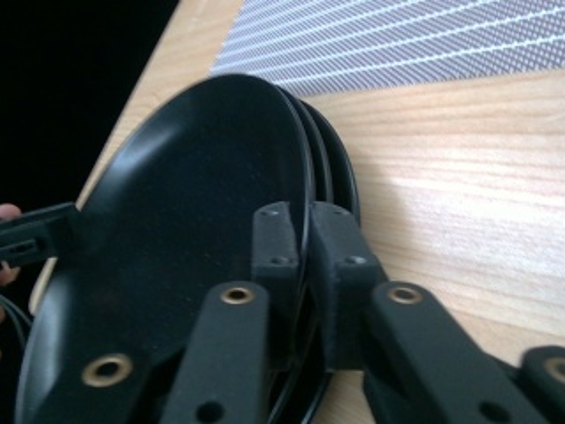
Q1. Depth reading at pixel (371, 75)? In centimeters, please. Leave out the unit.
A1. 19.4

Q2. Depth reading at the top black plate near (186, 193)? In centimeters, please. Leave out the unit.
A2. 22.1

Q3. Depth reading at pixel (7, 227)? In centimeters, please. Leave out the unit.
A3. 23.9

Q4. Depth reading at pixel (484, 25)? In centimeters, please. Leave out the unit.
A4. 16.2

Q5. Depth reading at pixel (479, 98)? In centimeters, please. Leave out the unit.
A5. 15.1

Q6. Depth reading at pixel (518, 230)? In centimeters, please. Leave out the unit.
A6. 12.3

